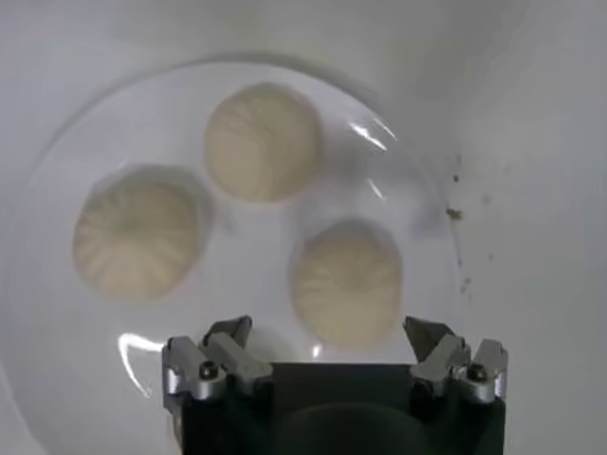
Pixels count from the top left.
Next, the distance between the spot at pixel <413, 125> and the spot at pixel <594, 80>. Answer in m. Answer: 0.169 m
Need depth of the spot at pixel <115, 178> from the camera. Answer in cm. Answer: 27.6 cm
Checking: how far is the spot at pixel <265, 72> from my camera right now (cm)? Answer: 27.2 cm
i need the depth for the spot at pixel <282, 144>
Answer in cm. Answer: 28.7 cm
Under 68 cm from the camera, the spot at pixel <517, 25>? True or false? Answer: true
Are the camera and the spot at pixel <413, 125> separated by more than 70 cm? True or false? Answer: false
